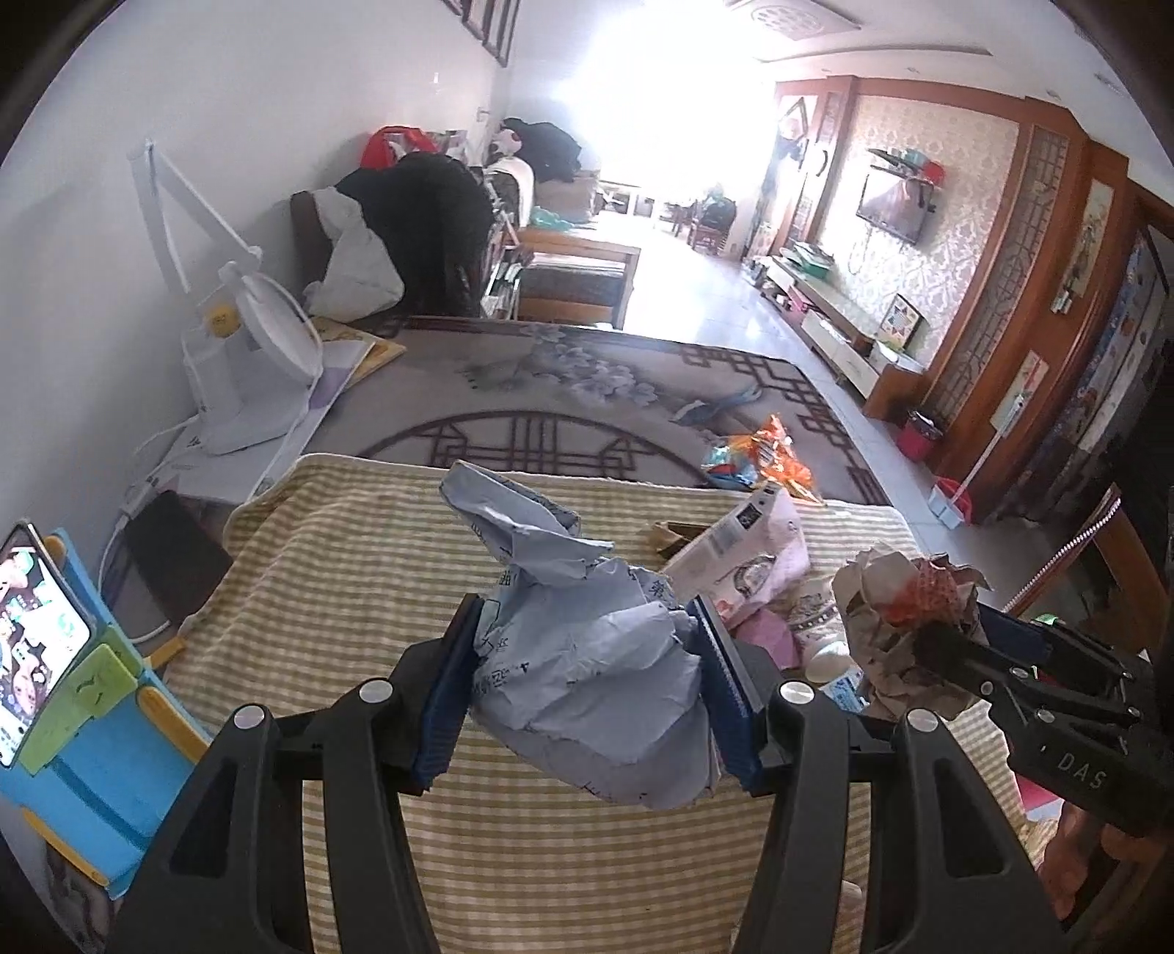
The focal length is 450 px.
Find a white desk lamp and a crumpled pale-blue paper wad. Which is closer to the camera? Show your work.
White desk lamp: at (242, 367), depth: about 36.3 cm
Crumpled pale-blue paper wad: at (580, 660), depth: about 8.6 cm
Compare the depths: 8.6 < 36.3
Closer: crumpled pale-blue paper wad
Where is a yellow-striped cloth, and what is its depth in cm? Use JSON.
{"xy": [352, 587], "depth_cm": 30.5}
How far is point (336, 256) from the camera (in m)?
0.518
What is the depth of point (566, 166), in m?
2.619
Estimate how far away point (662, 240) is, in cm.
425.7
